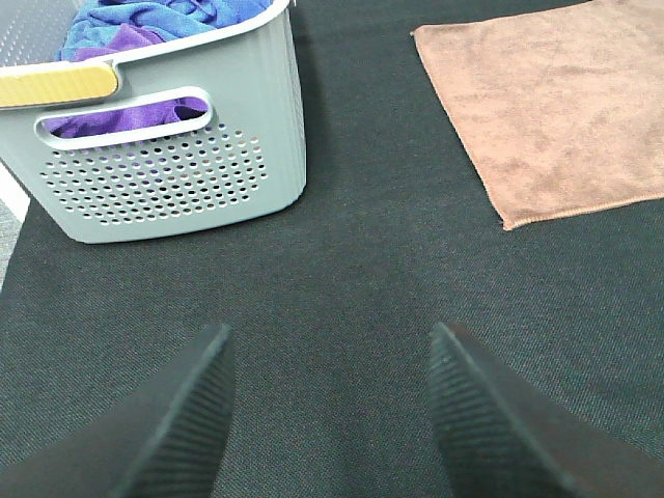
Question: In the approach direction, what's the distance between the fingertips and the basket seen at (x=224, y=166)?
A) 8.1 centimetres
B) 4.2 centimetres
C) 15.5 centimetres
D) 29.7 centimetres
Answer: D

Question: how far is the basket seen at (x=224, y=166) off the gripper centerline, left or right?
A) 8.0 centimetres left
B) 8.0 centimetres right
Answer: A

